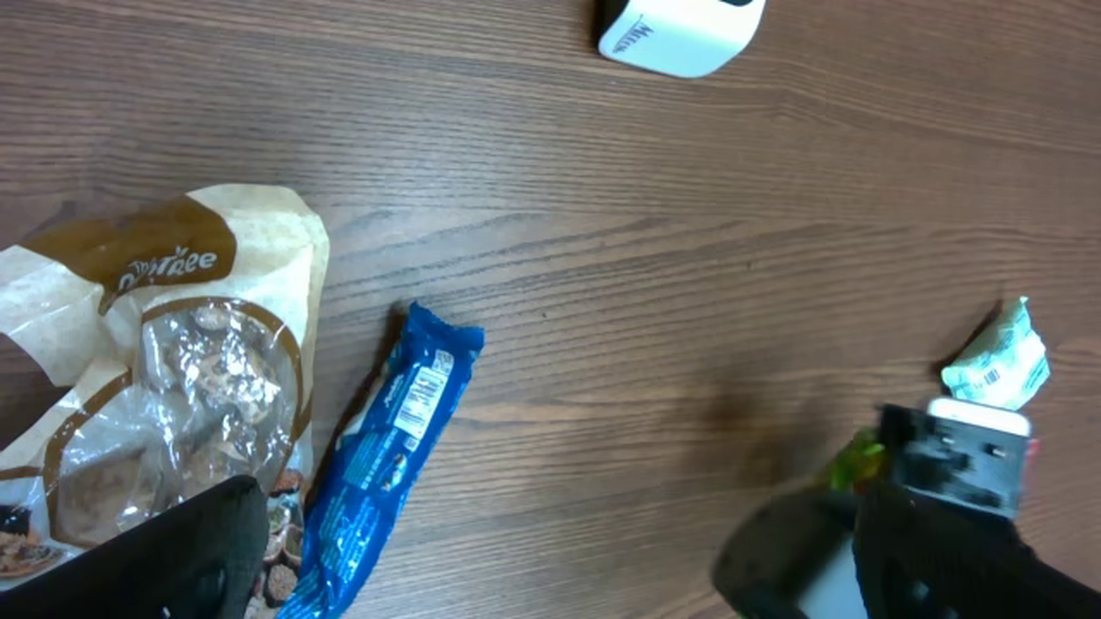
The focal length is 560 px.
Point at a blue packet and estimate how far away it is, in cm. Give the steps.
Position in the image: (387, 439)
Endpoints: (336, 450), (410, 488)
Size in the image = sqrt((410 - 336)**2 + (488 - 450)**2) = 83 px
True size ~ 4.4 cm
Distance from the camera = focal length * true size / size in the image = 560 * 4.4 / 83 = 29.7 cm
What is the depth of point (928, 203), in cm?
50.6
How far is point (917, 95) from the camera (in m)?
0.492
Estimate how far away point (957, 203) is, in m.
0.522
